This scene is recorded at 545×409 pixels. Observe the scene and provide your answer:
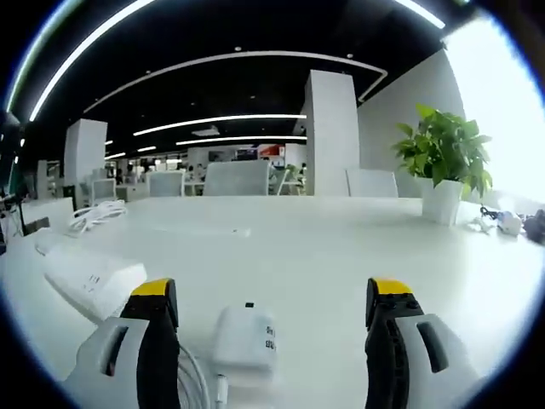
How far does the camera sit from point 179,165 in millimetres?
4448

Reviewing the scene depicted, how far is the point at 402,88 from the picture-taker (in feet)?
4.939

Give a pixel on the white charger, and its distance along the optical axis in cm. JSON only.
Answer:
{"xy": [247, 334], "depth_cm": 8.2}

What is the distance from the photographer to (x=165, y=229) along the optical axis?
1.226ft

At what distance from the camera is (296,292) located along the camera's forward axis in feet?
0.599

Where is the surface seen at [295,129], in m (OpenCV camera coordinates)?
(0.620, -2.013, 4.487)

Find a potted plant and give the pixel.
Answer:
[447, 157]

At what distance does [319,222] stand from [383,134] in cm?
258.5

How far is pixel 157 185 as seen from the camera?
159.6cm

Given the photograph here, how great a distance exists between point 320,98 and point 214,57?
182.3 cm

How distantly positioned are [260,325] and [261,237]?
10.23 inches

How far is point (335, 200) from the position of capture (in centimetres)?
82.8

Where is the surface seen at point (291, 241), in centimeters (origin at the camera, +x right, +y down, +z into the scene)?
(3.7, 7.0, 33.4)

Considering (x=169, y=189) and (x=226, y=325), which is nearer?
(x=226, y=325)

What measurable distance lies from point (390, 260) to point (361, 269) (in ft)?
0.225

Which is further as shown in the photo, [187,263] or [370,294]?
[187,263]

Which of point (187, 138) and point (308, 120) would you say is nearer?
point (308, 120)

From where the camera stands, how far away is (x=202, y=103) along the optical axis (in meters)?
3.325

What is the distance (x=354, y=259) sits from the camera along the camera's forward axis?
25.1 cm
